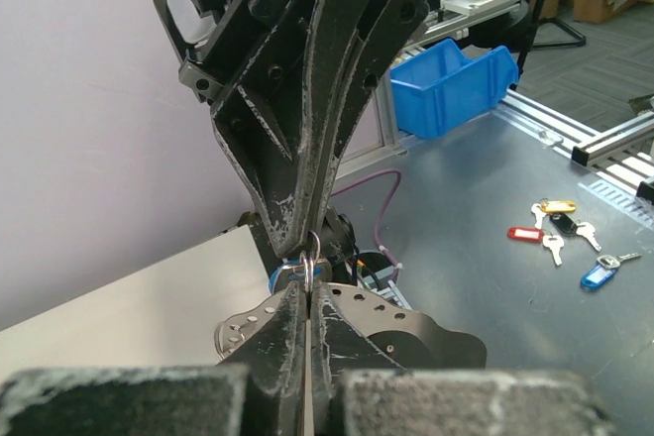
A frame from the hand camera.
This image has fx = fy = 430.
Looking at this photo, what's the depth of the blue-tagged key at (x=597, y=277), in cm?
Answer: 52.7 cm
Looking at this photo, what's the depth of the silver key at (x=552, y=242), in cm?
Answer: 58.7 cm
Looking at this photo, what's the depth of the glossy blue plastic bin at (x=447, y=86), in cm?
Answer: 77.0 cm
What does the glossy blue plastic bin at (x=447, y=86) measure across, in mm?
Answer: 234 mm
